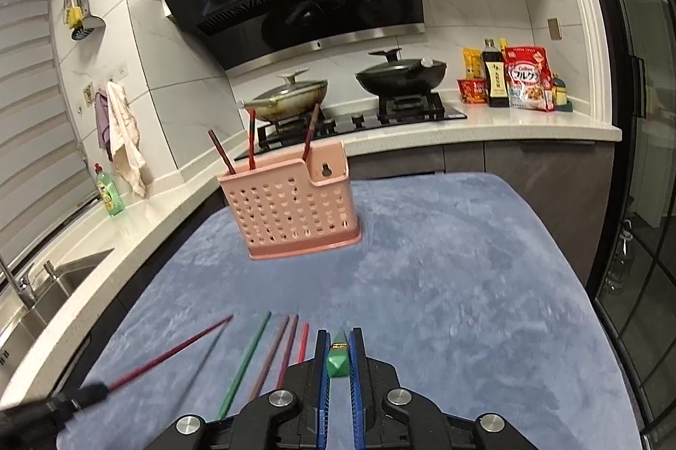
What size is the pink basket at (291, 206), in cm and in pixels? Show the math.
Physical size ≈ 16.3 cm
Edge pixels: (278, 151), (299, 254)
Size in pixels = sqrt((299 - 278)^2 + (254 - 151)^2) = 105 px
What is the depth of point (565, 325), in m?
0.244
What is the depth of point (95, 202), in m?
0.900
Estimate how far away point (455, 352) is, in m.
0.262
